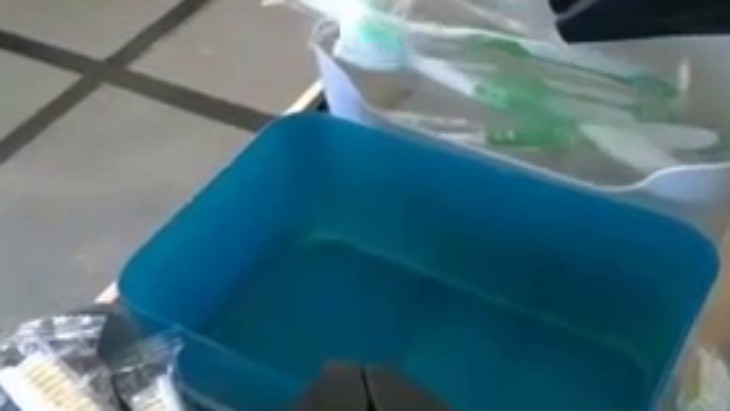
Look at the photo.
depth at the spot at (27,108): 2.05 m
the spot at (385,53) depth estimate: 0.38 m
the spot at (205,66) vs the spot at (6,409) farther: The spot at (205,66)
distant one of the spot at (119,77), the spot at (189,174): The spot at (119,77)
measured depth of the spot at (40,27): 2.35 m
